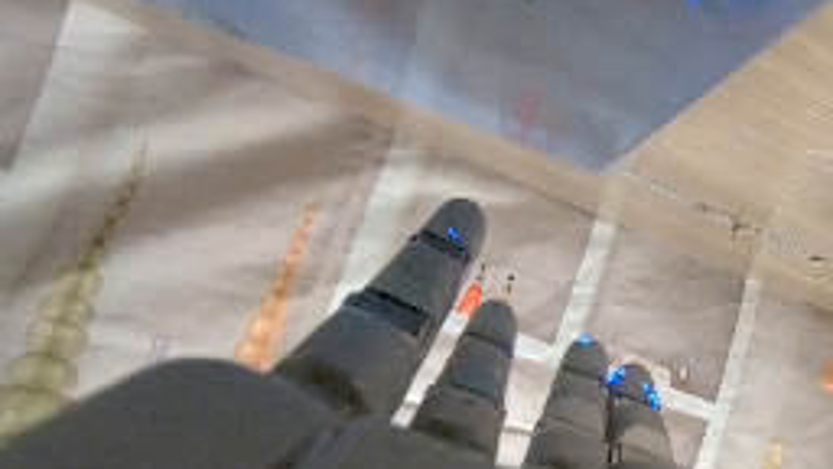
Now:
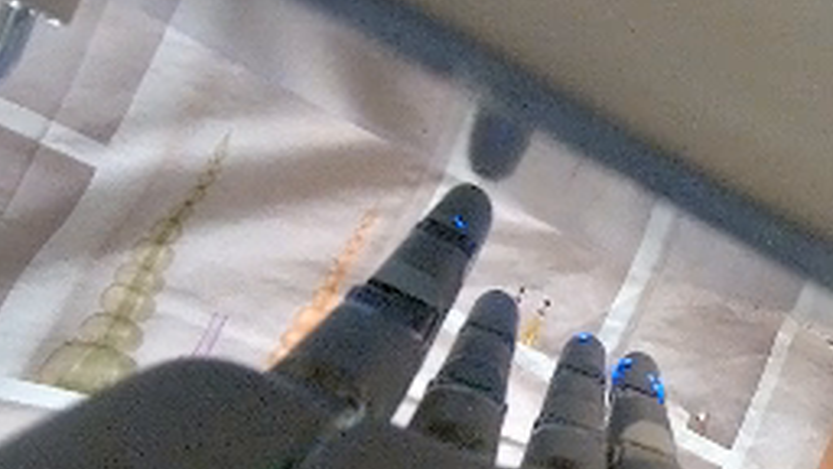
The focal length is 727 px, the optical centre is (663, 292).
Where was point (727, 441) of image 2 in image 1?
[710, 394]
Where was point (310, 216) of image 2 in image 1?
[247, 219]
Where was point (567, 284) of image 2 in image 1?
[529, 256]
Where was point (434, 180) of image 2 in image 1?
[376, 164]
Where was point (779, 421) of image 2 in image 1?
[759, 367]
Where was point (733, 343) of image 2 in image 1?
[705, 295]
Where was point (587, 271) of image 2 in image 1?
[548, 240]
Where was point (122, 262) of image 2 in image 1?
[43, 294]
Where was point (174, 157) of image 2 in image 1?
[86, 174]
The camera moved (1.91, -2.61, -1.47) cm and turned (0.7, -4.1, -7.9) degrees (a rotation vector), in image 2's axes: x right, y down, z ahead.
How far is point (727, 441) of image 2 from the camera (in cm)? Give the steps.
Match in image 1: (710, 394)
Lens distortion: small, but non-square pixels can throw off triangulation
Depth by eye ≈ 71.8 cm
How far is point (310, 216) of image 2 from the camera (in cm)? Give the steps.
Match in image 1: (247, 219)
Lens distortion: small
Corrected for the turn = (247, 219) rotated by (-0.7, 4.1, 7.9) degrees = (327, 180)
Parallax in y = 180 − 216 = -36 px
Pixels from centre = 180 − 292 = -112 px
Depth = (focal length × move down − pixels from centre × move ahead) / parallax = (727 × (-2.61) − (-112) × (-1.47)) / (-36) = (-1897.47 − 164.64) / (-36) = -2062.11 / (-36) = 57.3 cm
